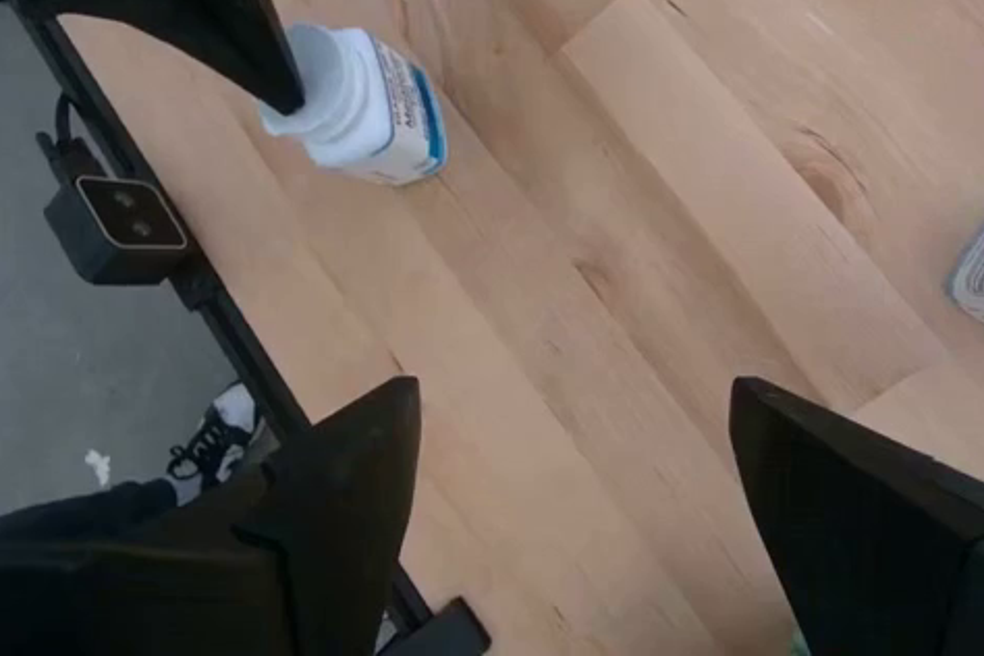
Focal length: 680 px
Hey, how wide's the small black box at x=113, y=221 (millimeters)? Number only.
52
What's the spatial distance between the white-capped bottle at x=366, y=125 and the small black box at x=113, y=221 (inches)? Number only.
5.9
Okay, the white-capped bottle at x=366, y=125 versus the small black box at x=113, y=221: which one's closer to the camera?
white-capped bottle
